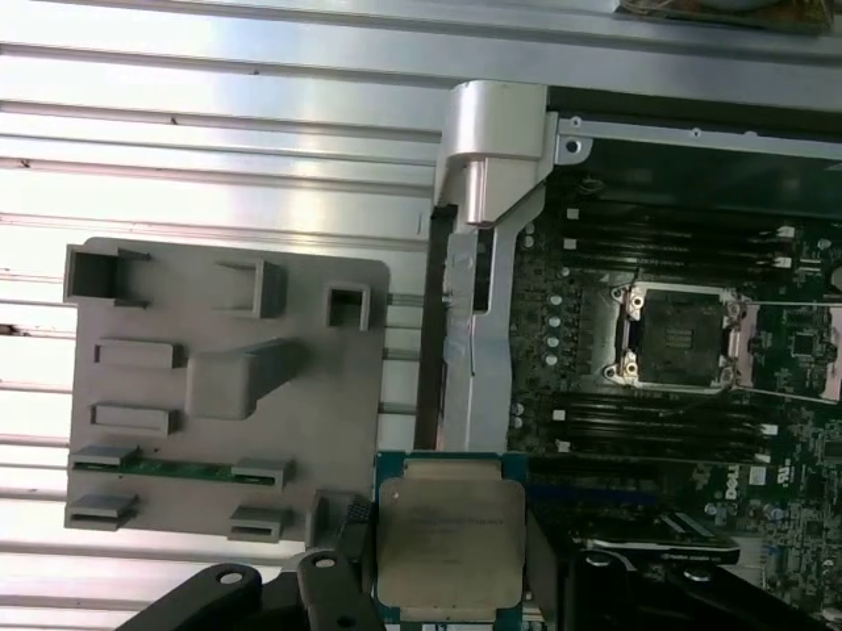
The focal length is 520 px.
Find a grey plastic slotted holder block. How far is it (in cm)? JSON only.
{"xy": [234, 373], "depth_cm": 23.4}
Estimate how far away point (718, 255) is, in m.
0.364
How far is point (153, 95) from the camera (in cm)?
37.1
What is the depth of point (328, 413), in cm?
37.6
